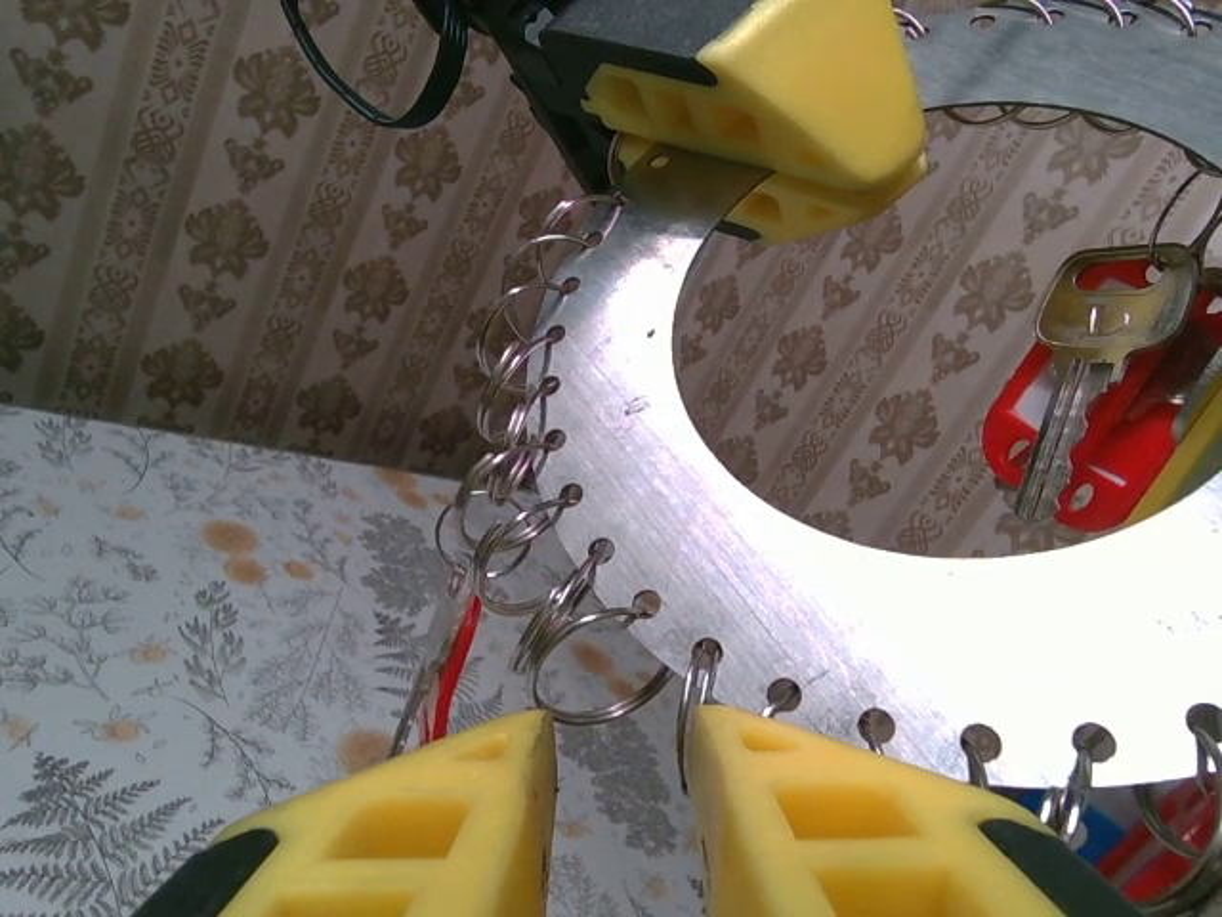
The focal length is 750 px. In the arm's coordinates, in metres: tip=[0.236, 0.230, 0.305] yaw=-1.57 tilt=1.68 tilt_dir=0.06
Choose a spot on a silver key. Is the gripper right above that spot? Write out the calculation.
Silver key: pixel (1079, 365)
Going straight down, the gripper lands: below the image
Error right in the image ≈ 0.056 m
Error up in the image ≈ 0.054 m
Image right, in the arm's axes = (cos(yaw), sin(yaw)) = (cos(-1.57), sin(-1.57)) = (0.001, -1.000)
Image up, in the arm's axes = (-sin(yaw), cos(yaw)) = (1.000, 0.001)
Move = error right * image right + error up * image up = 0.056 * (0.001, -1.000) + 0.054 * (1.000, 0.001) = (0.054, -0.056) m
New position = tip + move = (0.236, 0.230) + (0.054, -0.056) = (0.290, 0.174) m
Length of the move = sqrt(0.054^2 + (-0.056)^2) = 0.078 m
Lined up (within 0.02 m)? 0.078 >= 0.02, so no
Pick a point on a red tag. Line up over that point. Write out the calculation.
Red tag: pixel (1127, 430)
Going straight down, the gripper lands: below the image
Error right in the image ≈ 0.066 m
Error up in the image ≈ 0.047 m
Image right, in the arm's axes = (cos(yaw), sin(yaw)) = (cos(-1.57), sin(-1.57)) = (0.001, -1.000)
Image up, in the arm's axes = (-sin(yaw), cos(yaw)) = (1.000, 0.001)
Move = error right * image right + error up * image up = 0.066 * (0.001, -1.000) + 0.047 * (1.000, 0.001) = (0.047, -0.066) m
New position = tip + move = (0.236, 0.230) + (0.047, -0.066) = (0.283, 0.164) m
Length of the move = sqrt(0.047^2 + (-0.066)^2) = 0.081 m
Lined up to begin with (within 0.02 m)? 0.081 >= 0.02, so no
